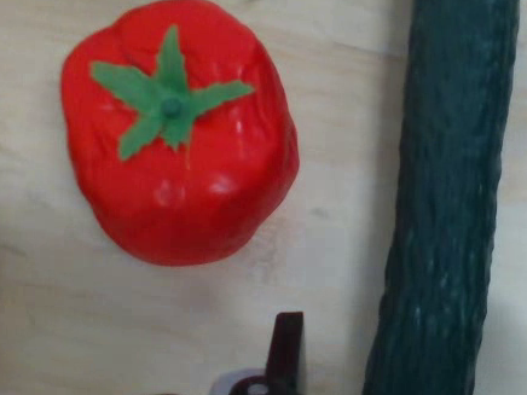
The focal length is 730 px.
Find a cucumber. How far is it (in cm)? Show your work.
Position in the image: (418, 387)
Opposite edges: (398, 192), (495, 205)
Span in pixels = √((495 − 398)² + (205 − 192)²) = 98 px
Real span ≈ 3.3 cm
Depth = focal length × real span ÷ span in pixels = 730 × 3.3 ÷ 98 = 24.6 cm
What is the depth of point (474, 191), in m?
0.24
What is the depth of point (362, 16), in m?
0.29
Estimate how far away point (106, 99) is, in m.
0.21
